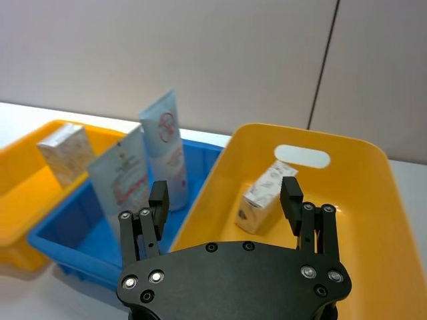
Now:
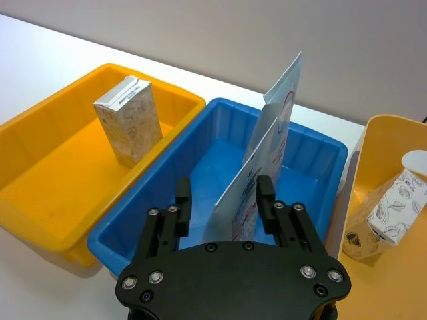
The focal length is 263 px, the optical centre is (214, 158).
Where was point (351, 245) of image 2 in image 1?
[243, 220]
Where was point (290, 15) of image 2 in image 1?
[190, 70]
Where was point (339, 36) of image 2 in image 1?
[227, 79]
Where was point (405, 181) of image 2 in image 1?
[275, 168]
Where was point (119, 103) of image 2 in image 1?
[57, 141]
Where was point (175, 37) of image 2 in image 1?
[113, 97]
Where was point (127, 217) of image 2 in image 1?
[63, 221]
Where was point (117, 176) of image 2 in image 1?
hidden
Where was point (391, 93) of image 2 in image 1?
[276, 114]
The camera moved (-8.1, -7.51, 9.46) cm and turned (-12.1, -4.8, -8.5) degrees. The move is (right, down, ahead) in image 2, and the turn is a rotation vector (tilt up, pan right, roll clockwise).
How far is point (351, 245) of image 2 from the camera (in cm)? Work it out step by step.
Same point in image 1: (243, 220)
Lens distortion: small
Without the rotation = (243, 220) rotated by (12.1, 4.8, 8.5) degrees = (259, 169)
Shift in x = 259 - 351 = -92 px
Pixels from centre = 259 - 214 = 45 px
Depth = (focal length * move right - pixels from centre * move ahead) / shift = (263 * (-8.1) - 45 * 9.46) / (-92) = (-2130.3 - 425.7) / (-92) = -2556 / (-92) = 27.8 cm
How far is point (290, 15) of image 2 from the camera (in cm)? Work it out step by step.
Same point in image 1: (190, 70)
Lens distortion: small
Without the rotation = (190, 70) rotated by (12.1, 4.8, 8.5) degrees = (230, 2)
Shift in x = 230 - 290 = -60 px
Pixels from centre = 230 - 214 = 16 px
Depth = (focal length * move right - pixels from centre * move ahead) / shift = (263 * (-8.1) - 16 * 9.46) / (-60) = (-2130.3 - 151.36) / (-60) = -2281.66 / (-60) = 38.0 cm
